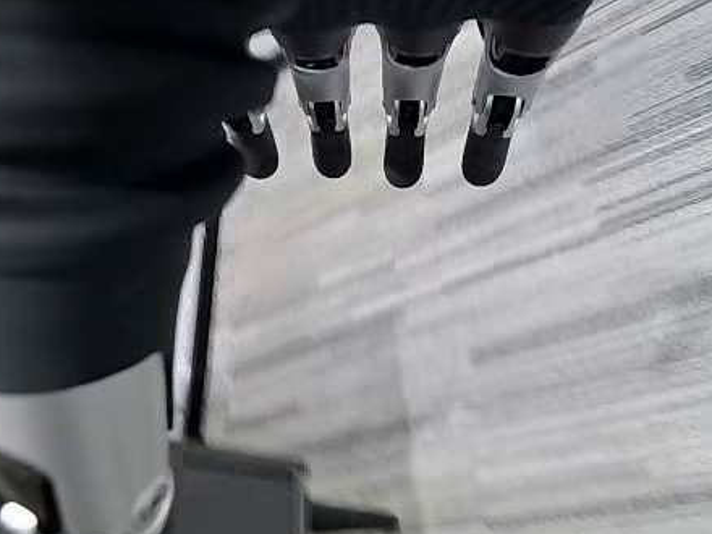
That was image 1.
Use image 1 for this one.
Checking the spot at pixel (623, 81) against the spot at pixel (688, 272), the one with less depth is the spot at pixel (688, 272).
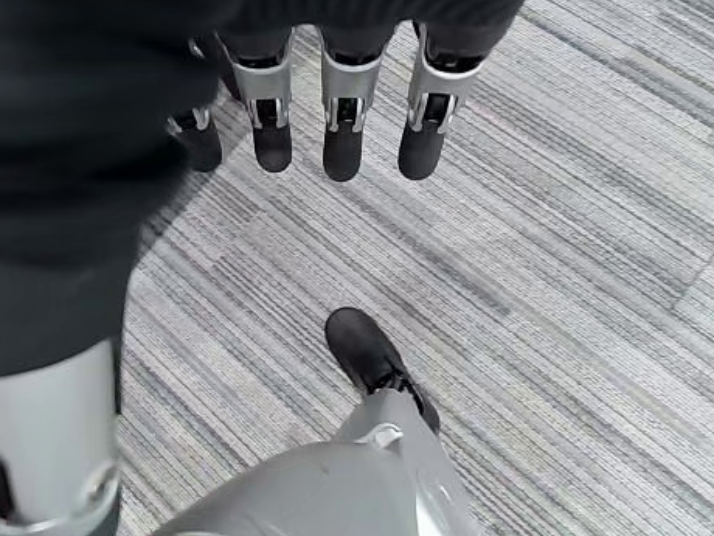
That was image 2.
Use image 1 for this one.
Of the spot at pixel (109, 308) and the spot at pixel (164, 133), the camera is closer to the spot at pixel (164, 133).
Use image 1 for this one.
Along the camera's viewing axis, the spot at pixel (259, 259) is 111.7 cm out.
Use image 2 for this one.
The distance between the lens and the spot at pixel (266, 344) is 60.1 cm.
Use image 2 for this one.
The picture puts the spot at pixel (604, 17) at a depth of 65.5 cm.
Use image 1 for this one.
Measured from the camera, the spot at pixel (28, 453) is 8.5 cm away.
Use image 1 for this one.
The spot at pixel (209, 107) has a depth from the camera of 6.9 cm.
